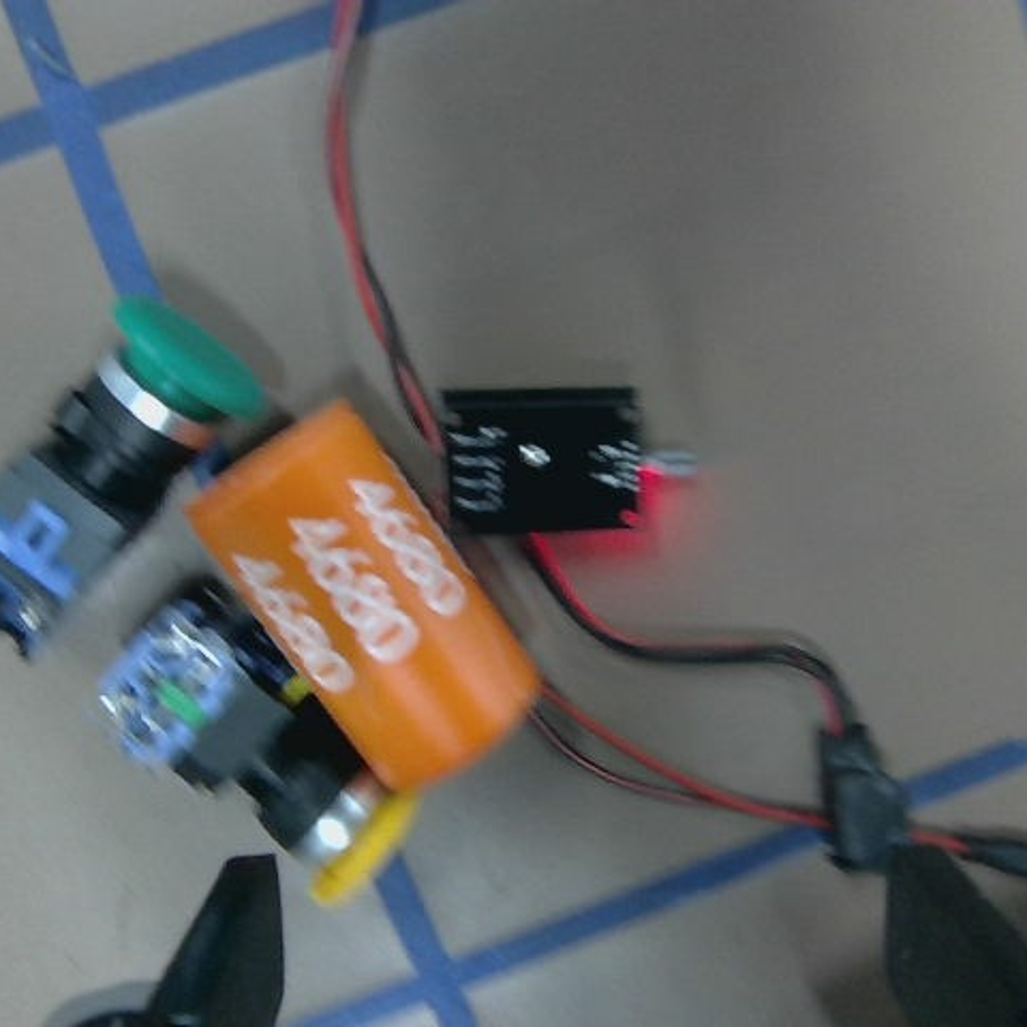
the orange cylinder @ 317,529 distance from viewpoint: 9 inches
